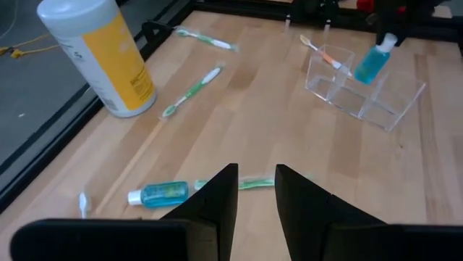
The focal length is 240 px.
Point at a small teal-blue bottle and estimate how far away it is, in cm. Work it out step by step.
Position in the image: (369, 68)
Edge pixels: (360, 81), (393, 34)
Size in the image = √((393 − 360)² + (81 − 34)²) = 57 px
True size ≈ 9.0 cm
Depth = focal length × true size ÷ size in the image = 240 × 9.0 ÷ 57 = 37.9 cm
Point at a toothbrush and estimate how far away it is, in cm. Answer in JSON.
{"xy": [195, 89], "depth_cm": 51.5}
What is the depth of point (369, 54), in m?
0.394
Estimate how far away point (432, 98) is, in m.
0.459
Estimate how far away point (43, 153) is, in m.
0.428
